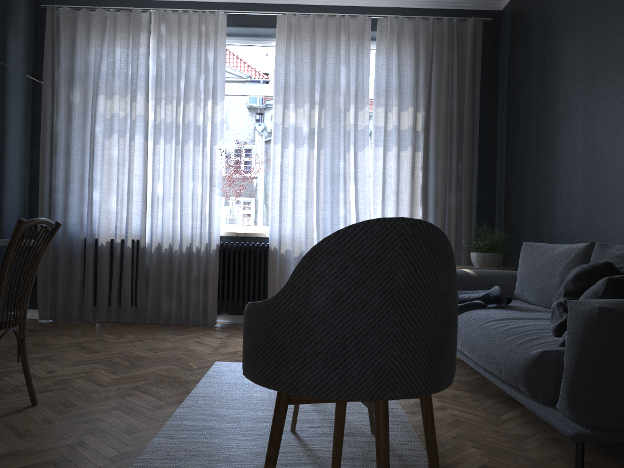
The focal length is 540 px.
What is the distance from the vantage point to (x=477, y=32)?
15.7ft

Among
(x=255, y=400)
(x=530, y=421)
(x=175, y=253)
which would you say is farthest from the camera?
(x=175, y=253)

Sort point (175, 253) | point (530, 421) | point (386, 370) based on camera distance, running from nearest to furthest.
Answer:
point (386, 370), point (530, 421), point (175, 253)

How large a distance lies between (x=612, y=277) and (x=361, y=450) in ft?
3.38

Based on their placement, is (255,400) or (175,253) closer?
(255,400)

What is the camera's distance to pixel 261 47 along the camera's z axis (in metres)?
5.17

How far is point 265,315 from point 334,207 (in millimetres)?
3343

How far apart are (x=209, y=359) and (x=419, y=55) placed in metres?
3.16

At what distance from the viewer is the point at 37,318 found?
4914 millimetres

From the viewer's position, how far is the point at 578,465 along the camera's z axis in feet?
5.22

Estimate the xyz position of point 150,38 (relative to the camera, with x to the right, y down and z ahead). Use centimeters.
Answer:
(-154, -194, 515)

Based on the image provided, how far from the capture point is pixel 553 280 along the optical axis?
2899mm

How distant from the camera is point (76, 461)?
1.78 metres

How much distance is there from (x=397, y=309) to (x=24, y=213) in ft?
15.0

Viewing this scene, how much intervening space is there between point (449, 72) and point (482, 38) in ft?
1.78

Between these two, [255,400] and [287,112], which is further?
[287,112]

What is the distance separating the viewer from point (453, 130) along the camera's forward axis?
475 cm

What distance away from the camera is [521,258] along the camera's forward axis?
3.41m

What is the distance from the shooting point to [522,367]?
1886mm

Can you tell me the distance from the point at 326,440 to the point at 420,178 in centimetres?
314

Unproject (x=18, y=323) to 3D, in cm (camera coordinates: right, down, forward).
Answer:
(-122, 34, 225)

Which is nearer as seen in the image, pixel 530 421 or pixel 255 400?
pixel 530 421

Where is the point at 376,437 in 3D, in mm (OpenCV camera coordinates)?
(164, 498, 1380)
